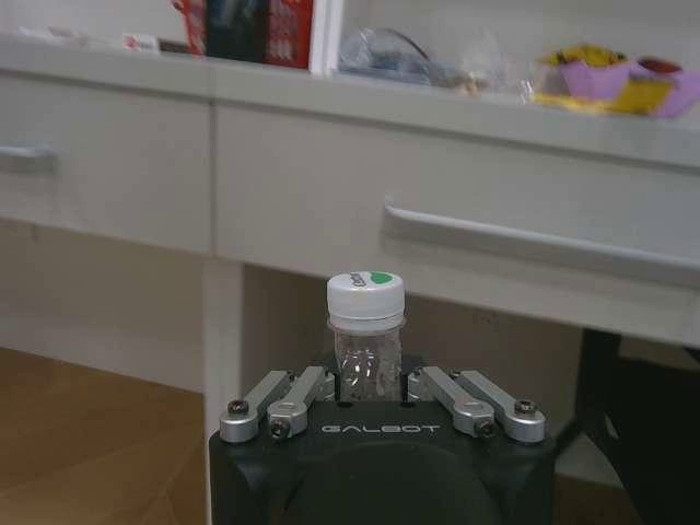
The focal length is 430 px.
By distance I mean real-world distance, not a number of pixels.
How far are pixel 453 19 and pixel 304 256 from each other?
1.805 ft

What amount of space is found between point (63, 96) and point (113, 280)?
758mm

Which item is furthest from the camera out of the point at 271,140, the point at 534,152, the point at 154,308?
the point at 154,308

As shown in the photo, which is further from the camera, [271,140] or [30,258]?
[30,258]

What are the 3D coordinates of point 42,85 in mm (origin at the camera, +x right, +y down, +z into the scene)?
(-257, -154, 361)

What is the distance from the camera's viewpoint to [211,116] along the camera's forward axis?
34.0cm

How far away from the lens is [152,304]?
102.6cm

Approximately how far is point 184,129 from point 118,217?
0.10 meters

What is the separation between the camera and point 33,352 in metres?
1.14

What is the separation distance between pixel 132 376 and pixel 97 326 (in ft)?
0.51

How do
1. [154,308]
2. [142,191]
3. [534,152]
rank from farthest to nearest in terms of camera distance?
[154,308] > [142,191] > [534,152]

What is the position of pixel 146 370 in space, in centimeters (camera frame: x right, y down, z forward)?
(-50.9, 26.6, 109.5)

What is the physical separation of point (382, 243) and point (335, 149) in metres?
0.08

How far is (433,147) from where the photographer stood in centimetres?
31.7

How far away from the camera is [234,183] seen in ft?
1.15

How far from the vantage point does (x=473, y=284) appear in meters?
0.34

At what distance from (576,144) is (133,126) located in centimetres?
34.2

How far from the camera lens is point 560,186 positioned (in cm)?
31.0

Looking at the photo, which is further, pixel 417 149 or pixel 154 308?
pixel 154 308

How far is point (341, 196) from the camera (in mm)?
337

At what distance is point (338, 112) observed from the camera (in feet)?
1.04

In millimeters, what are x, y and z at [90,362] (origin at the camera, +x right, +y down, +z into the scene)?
(-667, 252, 1117)

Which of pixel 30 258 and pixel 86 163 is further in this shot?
pixel 30 258
